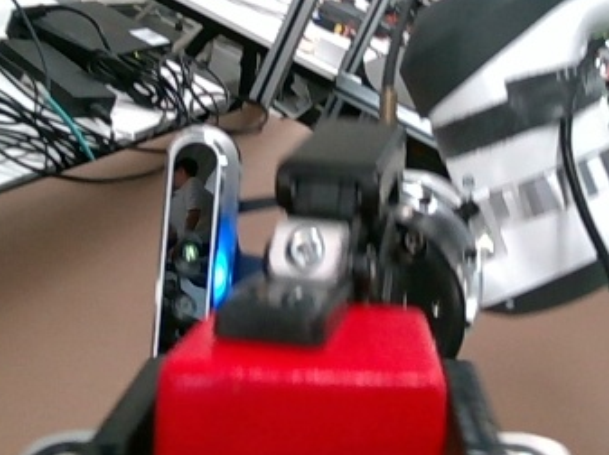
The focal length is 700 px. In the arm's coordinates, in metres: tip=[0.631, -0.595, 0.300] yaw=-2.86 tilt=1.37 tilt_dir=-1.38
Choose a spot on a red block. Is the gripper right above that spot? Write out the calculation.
Red block: at (300, 427)
Going straight down, the gripper lands at: (310, 391)
Gap right in the picture ≈ -0.010 m
Gap up in the picture ≈ -0.047 m
Picture right, in the arm's axes = (cos(yaw), sin(yaw)) = (cos(-2.86), sin(-2.86)) = (-0.961, -0.278)
Picture up, in the arm's axes = (-sin(yaw), cos(yaw)) = (0.278, -0.961)
Move = gap right * picture right + gap up * picture up = -0.010 * (-0.961, -0.278) + (-0.047) * (0.278, -0.961) = (-0.003, 0.048) m
Target = tip + move = (0.631, -0.595) + (-0.003, 0.048) = (0.628, -0.547) m
Length of the move = sqrt((-0.003)^2 + 0.048^2) = 0.048 m
Lined up (within 0.02 m)? 0.048 >= 0.02, so no
